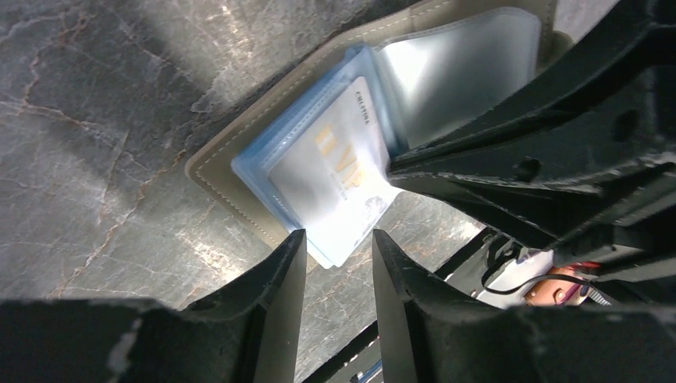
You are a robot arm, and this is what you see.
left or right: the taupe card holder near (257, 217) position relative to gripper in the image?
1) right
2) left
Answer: 2
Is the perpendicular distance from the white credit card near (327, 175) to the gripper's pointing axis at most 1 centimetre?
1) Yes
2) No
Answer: 2
